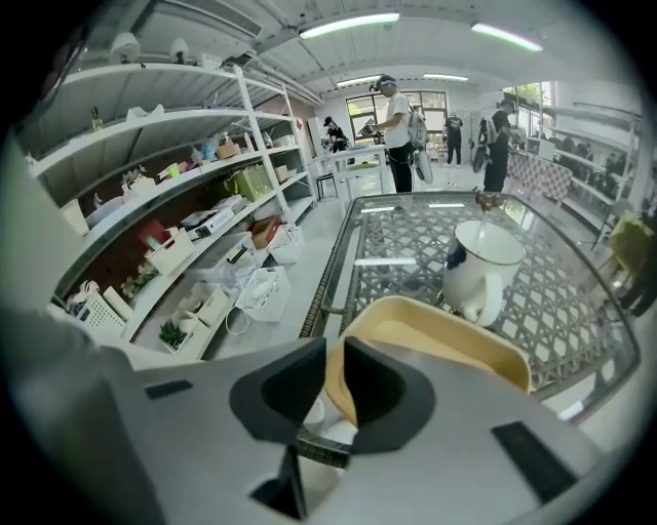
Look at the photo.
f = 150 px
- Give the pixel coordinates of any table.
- (400, 241)
